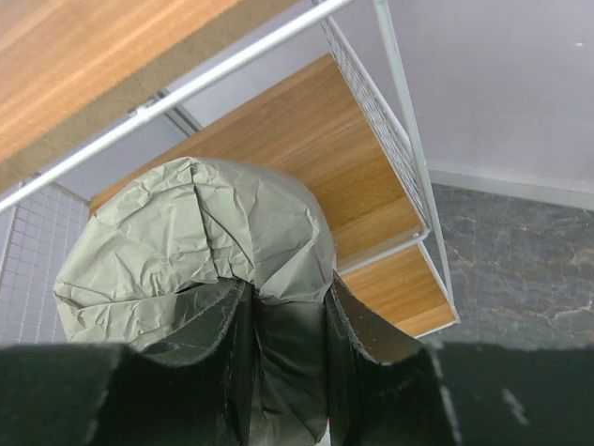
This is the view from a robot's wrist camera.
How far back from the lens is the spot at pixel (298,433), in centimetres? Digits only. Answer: 11.3
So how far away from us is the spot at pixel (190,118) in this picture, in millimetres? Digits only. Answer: 714
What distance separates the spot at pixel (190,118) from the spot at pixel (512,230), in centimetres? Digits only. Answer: 58.3
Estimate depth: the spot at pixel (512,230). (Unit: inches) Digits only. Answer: 17.1
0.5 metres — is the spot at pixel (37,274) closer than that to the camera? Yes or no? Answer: yes
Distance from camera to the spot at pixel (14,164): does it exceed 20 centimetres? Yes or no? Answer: no
